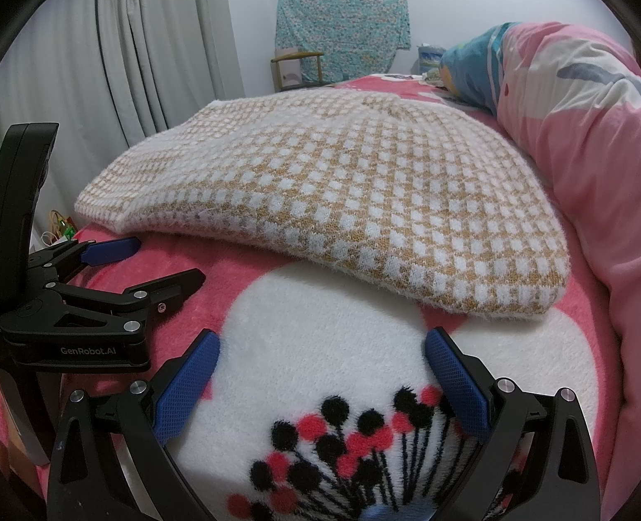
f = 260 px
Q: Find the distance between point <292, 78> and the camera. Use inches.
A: Estimated at 147.8 inches.
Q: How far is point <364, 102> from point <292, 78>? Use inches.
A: It comes to 183.9 inches.
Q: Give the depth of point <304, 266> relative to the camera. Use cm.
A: It's 14.6 centimetres away.
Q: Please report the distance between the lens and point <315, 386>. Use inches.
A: Depth: 3.8 inches.
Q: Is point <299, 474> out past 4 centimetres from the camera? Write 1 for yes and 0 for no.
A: 1
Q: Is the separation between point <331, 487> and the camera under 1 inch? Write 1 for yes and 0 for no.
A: 0
